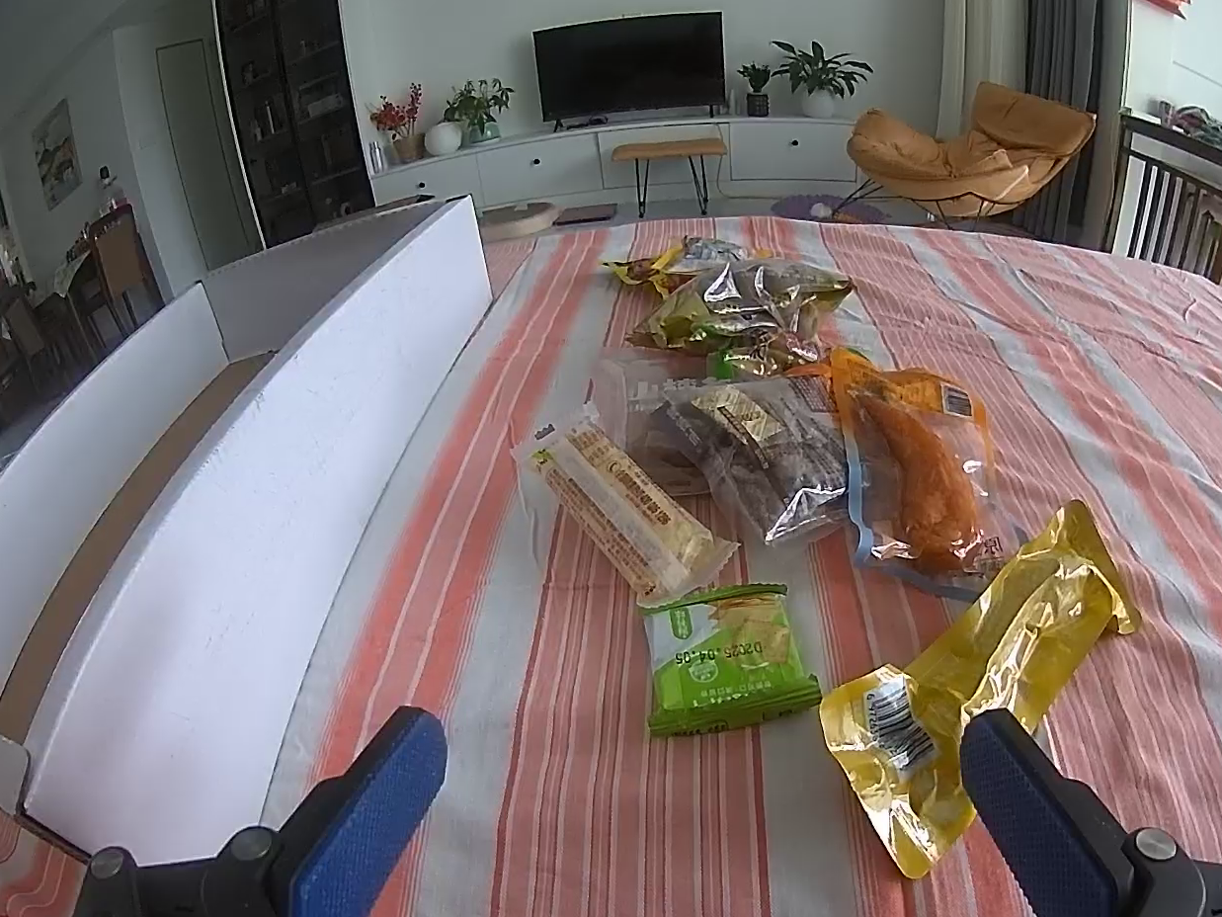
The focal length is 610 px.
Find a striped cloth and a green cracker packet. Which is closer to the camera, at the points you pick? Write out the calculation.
Striped cloth: at (699, 908), depth ≈ 16.0 cm
Green cracker packet: at (721, 649), depth ≈ 21.8 cm
Compare the depths: 16.0 < 21.8
Closer to the camera: striped cloth
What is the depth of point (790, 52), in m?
2.20
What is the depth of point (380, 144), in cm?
237.7
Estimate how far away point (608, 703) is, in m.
0.21
